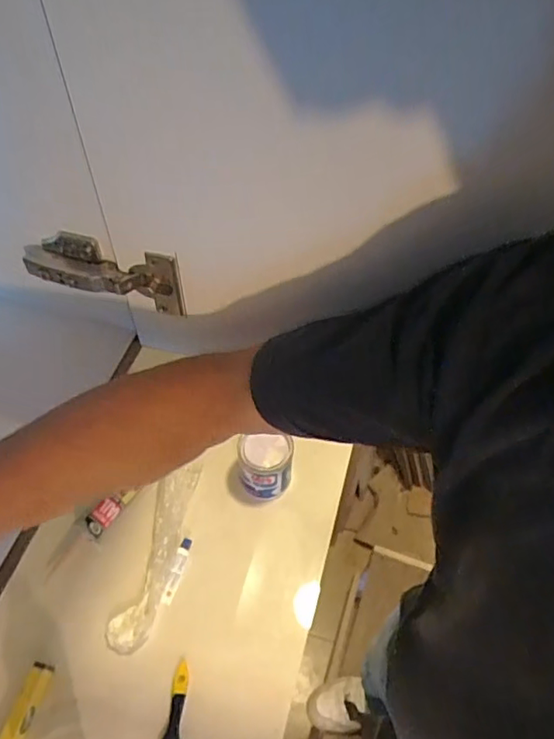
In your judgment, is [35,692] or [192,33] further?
[35,692]

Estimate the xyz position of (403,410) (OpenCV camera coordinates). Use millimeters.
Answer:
(65, 21, 278)

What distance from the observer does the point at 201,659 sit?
886mm

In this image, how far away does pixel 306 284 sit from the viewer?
0.378 metres

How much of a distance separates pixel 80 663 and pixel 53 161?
2.682ft

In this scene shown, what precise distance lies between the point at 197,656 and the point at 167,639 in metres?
0.056

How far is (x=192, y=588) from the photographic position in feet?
3.099

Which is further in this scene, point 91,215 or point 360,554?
point 360,554

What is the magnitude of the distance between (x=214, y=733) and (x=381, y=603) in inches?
27.40

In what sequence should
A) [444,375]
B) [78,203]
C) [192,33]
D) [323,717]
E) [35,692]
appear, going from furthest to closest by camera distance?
1. [323,717]
2. [35,692]
3. [78,203]
4. [444,375]
5. [192,33]

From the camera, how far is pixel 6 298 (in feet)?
1.637

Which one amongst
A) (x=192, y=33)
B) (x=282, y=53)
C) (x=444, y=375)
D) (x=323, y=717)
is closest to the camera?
(x=192, y=33)

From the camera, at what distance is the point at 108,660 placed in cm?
89.0

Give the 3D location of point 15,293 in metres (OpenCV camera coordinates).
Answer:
(-0.237, -0.069, 0.491)

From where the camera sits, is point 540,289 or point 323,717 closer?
point 540,289

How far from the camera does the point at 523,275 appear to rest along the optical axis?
0.236m

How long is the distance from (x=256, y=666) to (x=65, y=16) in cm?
92.5

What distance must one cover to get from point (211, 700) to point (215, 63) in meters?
0.911

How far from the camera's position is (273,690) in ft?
2.897

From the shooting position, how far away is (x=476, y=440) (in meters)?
0.243

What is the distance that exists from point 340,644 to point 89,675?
3.519 ft

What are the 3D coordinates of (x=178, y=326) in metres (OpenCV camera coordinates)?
(-0.081, -0.035, 0.445)

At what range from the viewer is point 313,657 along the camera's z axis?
169.8 centimetres
